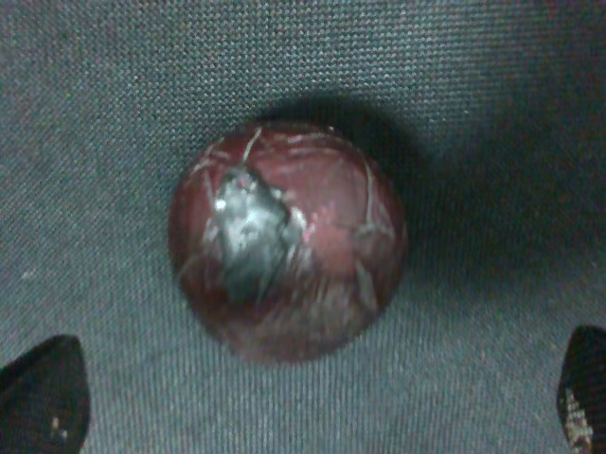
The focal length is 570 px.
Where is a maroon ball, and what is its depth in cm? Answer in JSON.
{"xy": [285, 241], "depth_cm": 11.9}
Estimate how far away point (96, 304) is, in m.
0.18
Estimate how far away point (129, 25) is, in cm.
15.7
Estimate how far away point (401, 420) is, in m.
0.19
